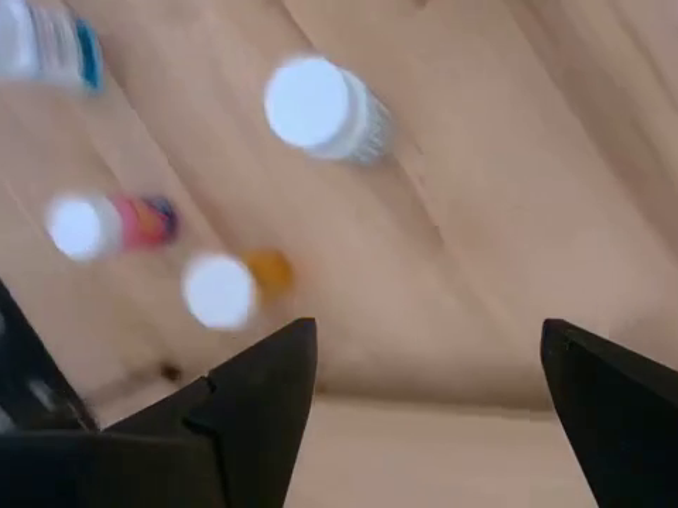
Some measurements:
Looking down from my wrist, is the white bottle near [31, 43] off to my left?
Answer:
yes
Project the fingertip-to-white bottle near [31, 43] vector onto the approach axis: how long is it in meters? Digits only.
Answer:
0.218
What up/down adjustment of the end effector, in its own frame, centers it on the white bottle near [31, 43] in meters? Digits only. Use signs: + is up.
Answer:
0.082
